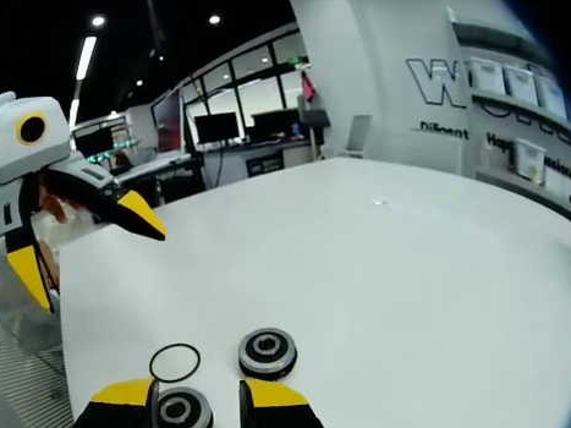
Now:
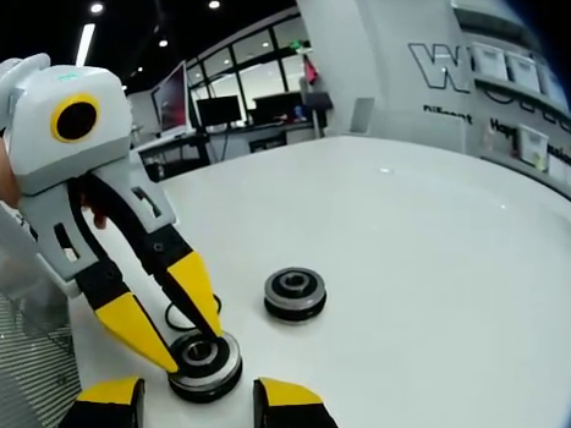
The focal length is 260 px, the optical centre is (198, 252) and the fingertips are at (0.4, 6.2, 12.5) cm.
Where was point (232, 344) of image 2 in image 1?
[204, 403]
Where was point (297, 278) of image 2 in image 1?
[269, 341]
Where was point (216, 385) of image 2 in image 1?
out of view
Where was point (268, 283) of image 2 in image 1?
[242, 344]
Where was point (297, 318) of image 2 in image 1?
[270, 378]
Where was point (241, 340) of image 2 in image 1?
[213, 396]
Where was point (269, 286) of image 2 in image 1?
[243, 349]
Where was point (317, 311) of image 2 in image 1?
[289, 369]
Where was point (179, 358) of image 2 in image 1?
[157, 414]
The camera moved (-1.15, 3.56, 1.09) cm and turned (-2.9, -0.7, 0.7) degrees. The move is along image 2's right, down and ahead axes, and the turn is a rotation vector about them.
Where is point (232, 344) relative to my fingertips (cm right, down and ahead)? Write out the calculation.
Match in image 1: (204, 403)
Lens distortion: too large to triangulate
Estimated depth ≈ 13.4 cm
Right of the camera ≈ 1.8 cm
Down from the camera ≈ 5.0 cm
Offset = (right, down, depth) - fingertips = (1.8, 5.0, 13.4) - (0.4, 6.2, 12.5) = (1.4, -1.2, 0.9) cm
Between the fingers? maybe
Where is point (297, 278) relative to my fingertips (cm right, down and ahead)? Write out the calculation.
Match in image 1: (269, 341)
Lens distortion: too large to triangulate
Estimated depth ≈ 16.6 cm
Right of the camera ≈ 6.7 cm
Down from the camera ≈ 1.7 cm
Offset = (right, down, depth) - fingertips = (6.7, 1.7, 16.6) - (0.4, 6.2, 12.5) = (6.3, -4.5, 4.1) cm
Between the fingers? no
